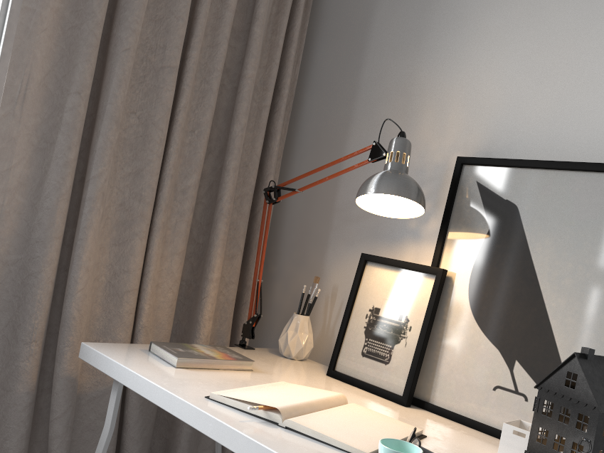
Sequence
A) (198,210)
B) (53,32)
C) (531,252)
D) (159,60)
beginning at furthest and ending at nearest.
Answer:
(198,210)
(159,60)
(53,32)
(531,252)

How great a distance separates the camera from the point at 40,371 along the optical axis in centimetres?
161

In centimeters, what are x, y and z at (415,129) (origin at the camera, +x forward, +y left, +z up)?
(174, -31, 27)

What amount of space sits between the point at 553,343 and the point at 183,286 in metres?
1.06

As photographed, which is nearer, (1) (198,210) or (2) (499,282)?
(2) (499,282)

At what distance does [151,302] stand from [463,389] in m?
0.86

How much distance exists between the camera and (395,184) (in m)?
1.42

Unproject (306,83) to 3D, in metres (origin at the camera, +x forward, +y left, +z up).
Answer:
(2.09, -0.01, 0.47)

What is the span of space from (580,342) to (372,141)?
83 centimetres

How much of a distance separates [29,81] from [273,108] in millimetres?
747

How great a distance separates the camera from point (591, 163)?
1.32 m

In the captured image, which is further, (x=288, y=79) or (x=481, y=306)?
(x=288, y=79)

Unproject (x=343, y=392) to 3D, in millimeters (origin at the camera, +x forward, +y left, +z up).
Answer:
(1475, -97, -391)

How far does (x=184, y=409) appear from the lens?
1.15 m

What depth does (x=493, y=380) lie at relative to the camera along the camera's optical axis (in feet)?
4.50

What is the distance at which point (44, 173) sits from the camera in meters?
1.55

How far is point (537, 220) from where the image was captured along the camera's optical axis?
1.39 m

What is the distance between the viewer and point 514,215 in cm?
143

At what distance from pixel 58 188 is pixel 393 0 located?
1.09m

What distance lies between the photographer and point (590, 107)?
140 cm

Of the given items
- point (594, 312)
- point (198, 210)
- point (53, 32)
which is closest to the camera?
point (594, 312)

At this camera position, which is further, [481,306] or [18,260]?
[18,260]

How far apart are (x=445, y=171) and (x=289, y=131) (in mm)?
645
